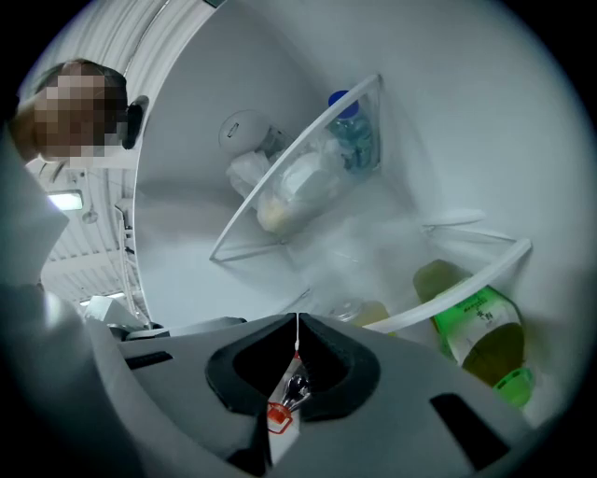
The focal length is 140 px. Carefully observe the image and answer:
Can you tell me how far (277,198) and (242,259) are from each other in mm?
178

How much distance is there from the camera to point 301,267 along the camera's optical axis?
481 millimetres

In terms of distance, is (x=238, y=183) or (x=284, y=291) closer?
(x=238, y=183)

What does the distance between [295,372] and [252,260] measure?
28.6 centimetres

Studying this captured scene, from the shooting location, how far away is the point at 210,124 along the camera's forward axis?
0.21m

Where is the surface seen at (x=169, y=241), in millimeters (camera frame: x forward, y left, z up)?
(229, 264, 1)

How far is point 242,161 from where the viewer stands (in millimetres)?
292

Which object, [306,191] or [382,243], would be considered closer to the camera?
[306,191]

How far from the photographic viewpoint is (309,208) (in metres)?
0.35

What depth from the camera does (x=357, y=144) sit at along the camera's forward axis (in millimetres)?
201

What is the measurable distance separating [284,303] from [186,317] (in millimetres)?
237

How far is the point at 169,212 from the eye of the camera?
25.3cm

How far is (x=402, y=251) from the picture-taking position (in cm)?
31.8

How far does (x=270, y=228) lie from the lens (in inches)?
13.59

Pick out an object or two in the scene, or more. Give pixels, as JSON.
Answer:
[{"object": "red ring", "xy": [281, 414]}]

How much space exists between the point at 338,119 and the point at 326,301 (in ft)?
1.53

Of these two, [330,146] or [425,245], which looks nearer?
[330,146]

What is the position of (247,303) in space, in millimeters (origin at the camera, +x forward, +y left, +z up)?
(292, 115, -139)
